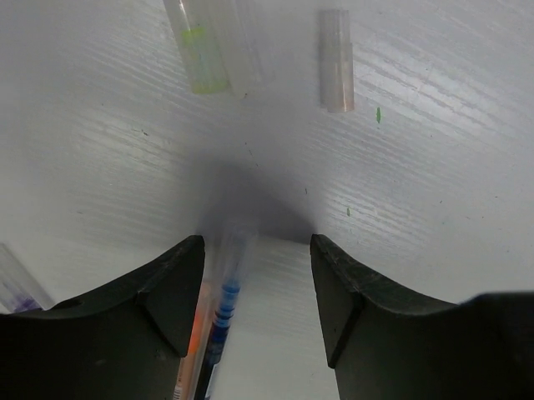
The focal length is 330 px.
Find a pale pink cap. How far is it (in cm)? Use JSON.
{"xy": [335, 61], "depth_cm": 11.7}
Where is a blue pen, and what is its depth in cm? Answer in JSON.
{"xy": [224, 311], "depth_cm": 16.3}
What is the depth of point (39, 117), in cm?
12.2
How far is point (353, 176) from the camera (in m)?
0.138
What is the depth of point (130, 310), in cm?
7.3
